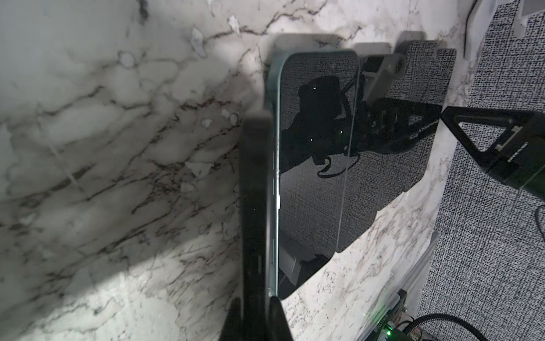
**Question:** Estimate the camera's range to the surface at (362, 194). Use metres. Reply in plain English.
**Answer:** Depth: 0.214 metres.

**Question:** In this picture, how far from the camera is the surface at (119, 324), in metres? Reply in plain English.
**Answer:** 0.095 metres.

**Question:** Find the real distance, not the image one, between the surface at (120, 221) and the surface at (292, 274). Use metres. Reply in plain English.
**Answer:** Roughly 0.113 metres.

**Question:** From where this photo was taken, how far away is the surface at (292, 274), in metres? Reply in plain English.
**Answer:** 0.163 metres.

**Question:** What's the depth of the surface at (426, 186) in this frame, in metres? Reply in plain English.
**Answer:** The surface at (426, 186) sits about 0.403 metres away.

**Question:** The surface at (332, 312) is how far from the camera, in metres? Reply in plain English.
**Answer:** It's 0.258 metres away.

